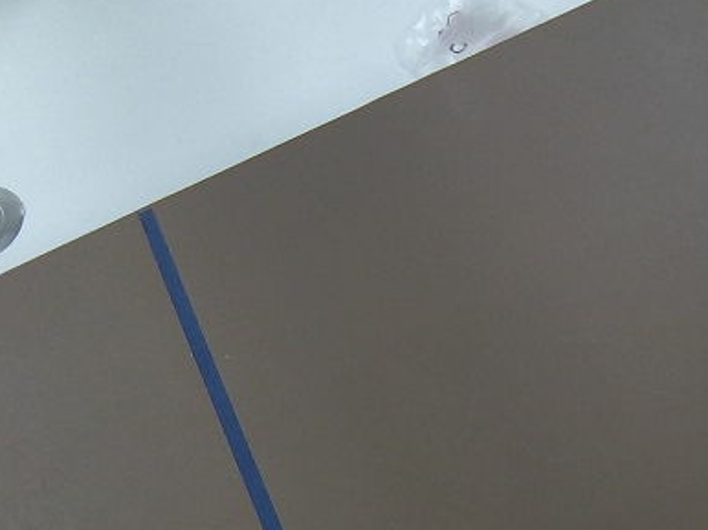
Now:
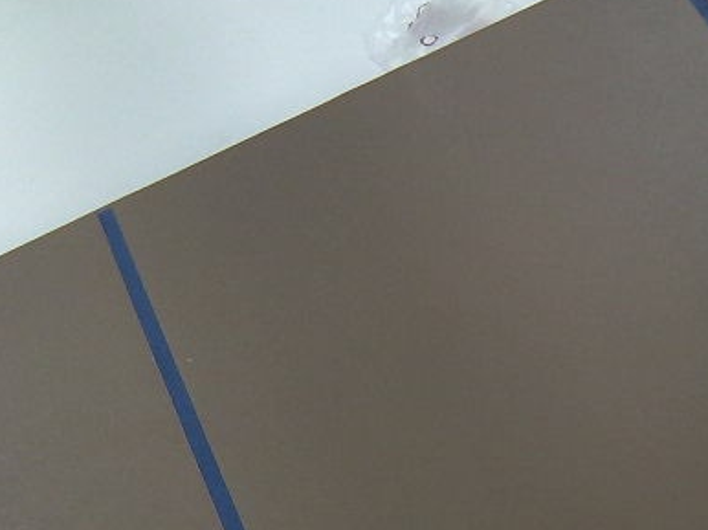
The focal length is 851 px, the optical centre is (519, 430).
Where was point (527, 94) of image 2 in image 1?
[557, 100]
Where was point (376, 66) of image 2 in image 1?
[407, 73]
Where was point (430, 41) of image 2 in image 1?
[459, 48]
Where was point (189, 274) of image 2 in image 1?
[227, 273]
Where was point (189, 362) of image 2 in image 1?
[227, 358]
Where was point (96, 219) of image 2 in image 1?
[137, 219]
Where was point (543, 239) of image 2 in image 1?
[572, 241]
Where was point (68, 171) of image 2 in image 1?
[106, 173]
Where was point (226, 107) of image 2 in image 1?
[260, 112]
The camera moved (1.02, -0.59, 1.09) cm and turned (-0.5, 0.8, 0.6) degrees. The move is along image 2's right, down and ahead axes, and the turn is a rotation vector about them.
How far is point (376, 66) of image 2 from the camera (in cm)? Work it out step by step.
In image 1: (407, 73)
Lens distortion: small
Without the rotation = (407, 73) rotated by (0.5, -0.8, -0.6) degrees = (391, 65)
Disparity in x = 391 − 376 = 15 px
Pixels from centre = 391 − 519 = -128 px
Depth = (focal length × move right − pixels from centre × move ahead) ÷ disparity = (851 × 1.02 − (-128) × 1.09) ÷ 15 = (868.02 − (-139.52)) ÷ 15 = 1007.54 ÷ 15 = 67.2 cm
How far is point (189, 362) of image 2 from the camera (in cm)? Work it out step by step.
In image 1: (227, 358)
Lens distortion: small
Without the rotation = (227, 358) rotated by (0.5, -0.8, -0.6) degrees = (213, 353)
Disparity in x = 213 − 189 = 24 px
Pixels from centre = 213 − 519 = -306 px
Depth = (focal length × move right − pixels from centre × move ahead) ÷ disparity = (851 × 1.02 − (-306) × 1.09) ÷ 24 = (868.02 − (-333.54)) ÷ 24 = 1201.56 ÷ 24 = 50.1 cm
